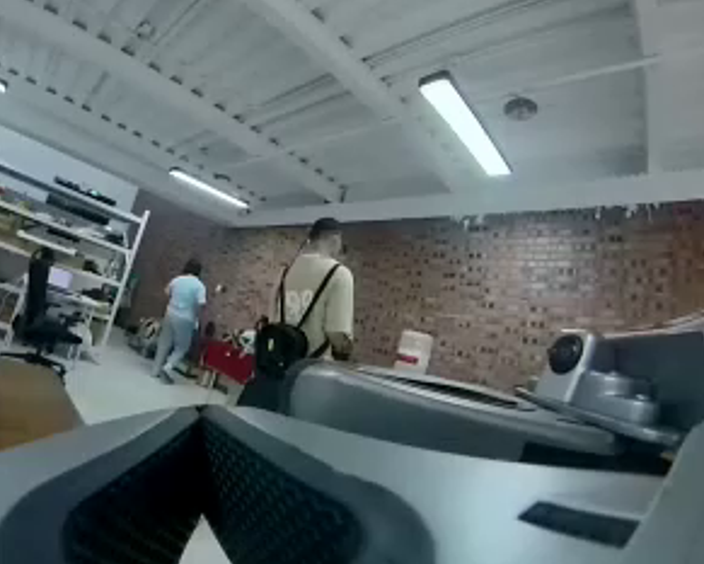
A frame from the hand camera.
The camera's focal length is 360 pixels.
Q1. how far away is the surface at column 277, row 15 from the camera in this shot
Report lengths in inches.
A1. 66.4 in

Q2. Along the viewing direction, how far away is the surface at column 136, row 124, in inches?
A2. 135.0 in

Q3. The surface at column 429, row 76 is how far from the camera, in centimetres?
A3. 188.4 cm

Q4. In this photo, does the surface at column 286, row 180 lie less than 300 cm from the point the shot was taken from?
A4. No

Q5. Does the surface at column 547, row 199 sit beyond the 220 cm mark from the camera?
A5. Yes

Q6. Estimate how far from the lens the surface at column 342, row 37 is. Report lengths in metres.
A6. 2.102 m

